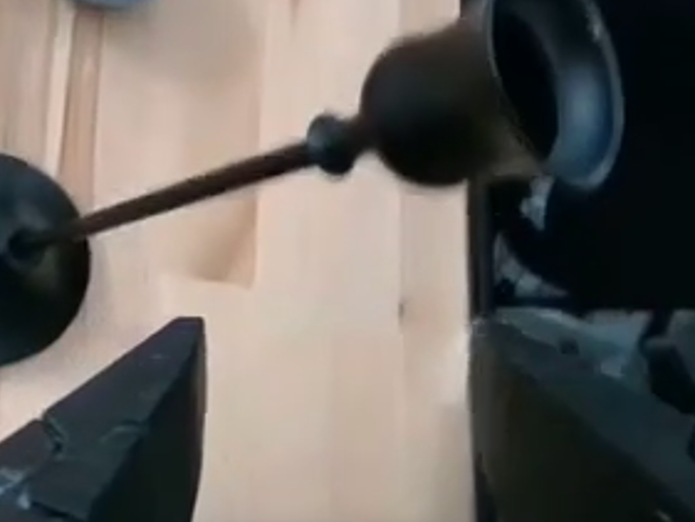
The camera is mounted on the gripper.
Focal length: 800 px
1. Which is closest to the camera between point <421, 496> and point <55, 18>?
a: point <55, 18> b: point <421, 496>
a
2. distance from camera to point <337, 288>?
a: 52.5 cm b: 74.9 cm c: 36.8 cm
c
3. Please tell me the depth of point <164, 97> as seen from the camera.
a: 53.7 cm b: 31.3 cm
b
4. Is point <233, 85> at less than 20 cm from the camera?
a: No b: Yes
a
